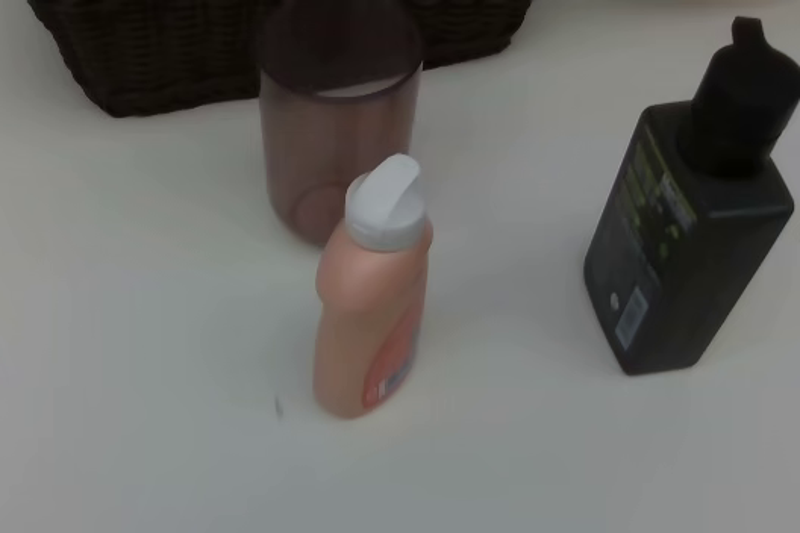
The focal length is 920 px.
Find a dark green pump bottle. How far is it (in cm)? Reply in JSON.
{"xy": [700, 203], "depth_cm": 32.3}
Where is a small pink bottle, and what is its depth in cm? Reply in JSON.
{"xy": [370, 283], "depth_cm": 31.9}
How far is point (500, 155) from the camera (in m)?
0.494
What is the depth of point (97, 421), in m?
0.394
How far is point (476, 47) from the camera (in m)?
0.522
